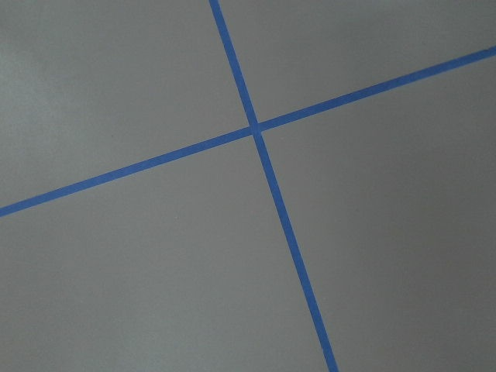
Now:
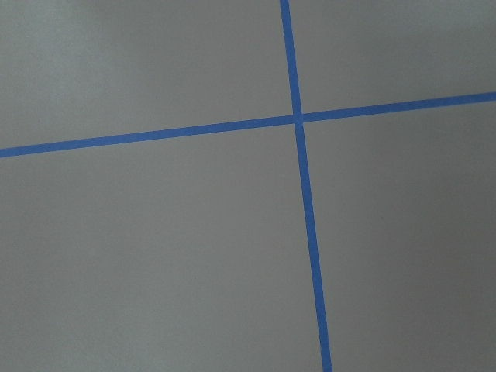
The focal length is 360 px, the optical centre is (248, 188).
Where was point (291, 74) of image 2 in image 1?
[239, 86]
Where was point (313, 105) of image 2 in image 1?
[267, 112]
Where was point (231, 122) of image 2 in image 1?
[190, 146]
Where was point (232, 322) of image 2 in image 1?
[232, 341]
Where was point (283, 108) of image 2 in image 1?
[238, 121]
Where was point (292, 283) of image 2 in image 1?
[282, 291]
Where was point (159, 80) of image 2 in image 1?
[111, 119]
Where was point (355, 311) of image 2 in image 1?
[348, 306]
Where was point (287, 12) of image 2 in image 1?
[224, 25]
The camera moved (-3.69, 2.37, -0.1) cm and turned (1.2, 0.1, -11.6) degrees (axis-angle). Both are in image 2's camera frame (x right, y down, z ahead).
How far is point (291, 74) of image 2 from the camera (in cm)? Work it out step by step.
In image 1: (239, 86)
Lens distortion: small
Corrected for the turn = (239, 86) rotated by (-1.2, -0.1, 11.6) degrees = (258, 94)
Disparity in x = 258 - 291 = -33 px
Pixels from centre = 258 - 248 = 10 px
Depth = (focal length * move right - pixels from centre * move ahead) / disparity = (360 * (-3.69) - 10 * (-0.1)) / (-33) = (-1328.4 - (-1)) / (-33) = -1327.4 / (-33) = 40.2 cm
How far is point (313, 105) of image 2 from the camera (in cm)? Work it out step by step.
In image 1: (267, 112)
Lens distortion: small
Corrected for the turn = (267, 112) rotated by (-1.2, -0.1, 11.6) degrees = (280, 125)
Disparity in x = 280 - 313 = -33 px
Pixels from centre = 280 - 248 = 32 px
Depth = (focal length * move right - pixels from centre * move ahead) / disparity = (360 * (-3.69) - 32 * (-0.1)) / (-33) = (-1328.4 - (-3.2)) / (-33) = -1325.2 / (-33) = 40.2 cm
